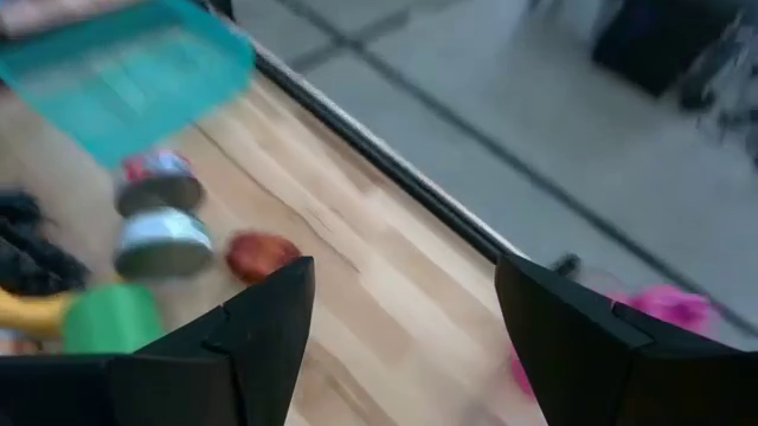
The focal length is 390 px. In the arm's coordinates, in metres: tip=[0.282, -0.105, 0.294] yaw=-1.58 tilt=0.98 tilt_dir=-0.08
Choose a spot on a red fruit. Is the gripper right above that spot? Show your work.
Red fruit: pixel (262, 256)
Spot straight below the gripper: (356, 423)
Gap right in the picture ≈ -0.099 m
Gap up in the picture ≈ 0.135 m
Picture right, in the arm's axes = (cos(yaw), sin(yaw)) = (cos(-1.58), sin(-1.58)) = (-0.009, -1.000)
Picture up, in the arm's axes = (-sin(yaw), cos(yaw)) = (1.000, -0.009)
Move = gap right × picture right + gap up × picture up = -0.099 × (-0.009, -1.000) + 0.135 × (1.000, -0.009) = (0.136, 0.098) m
Goal = tip + move = (0.282, -0.105) + (0.136, 0.098) = (0.418, -0.007) m
Distance to move = √(0.136² + 0.098²) = 0.168 m
Lined up (within 0.02 m)? 0.168 ≥ 0.02, so no
